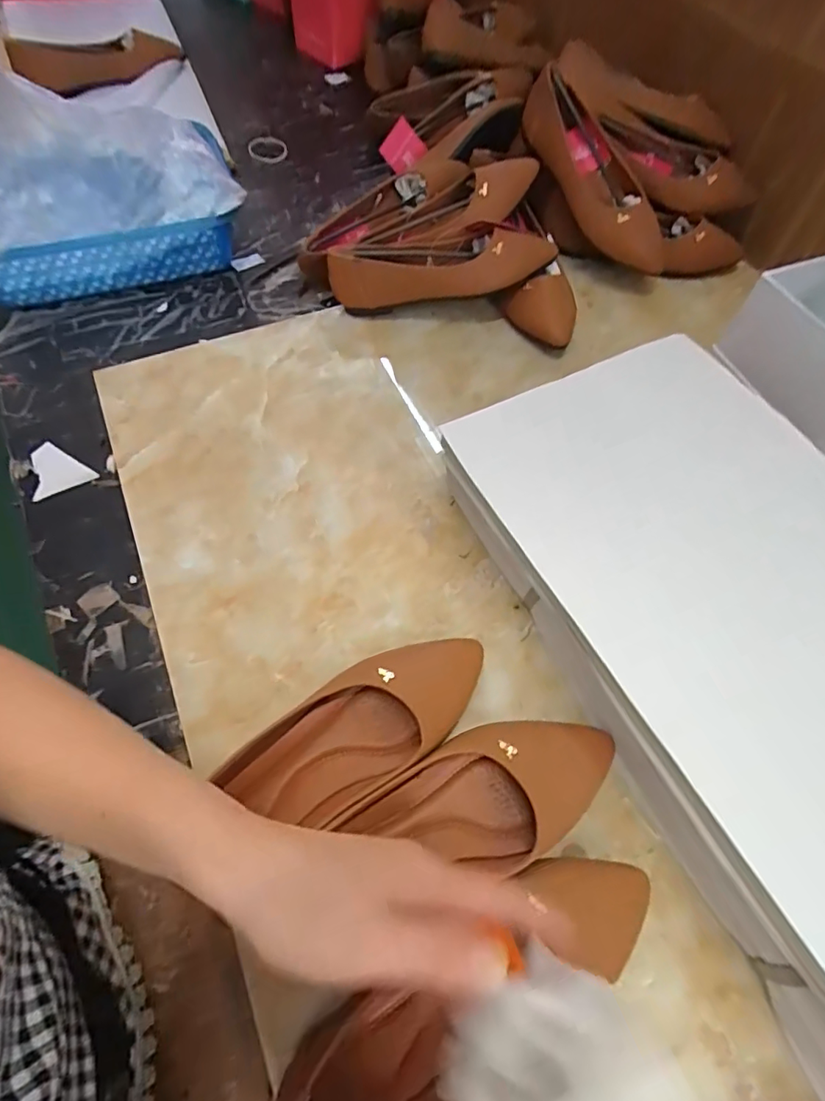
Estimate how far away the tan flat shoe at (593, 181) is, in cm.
62.2
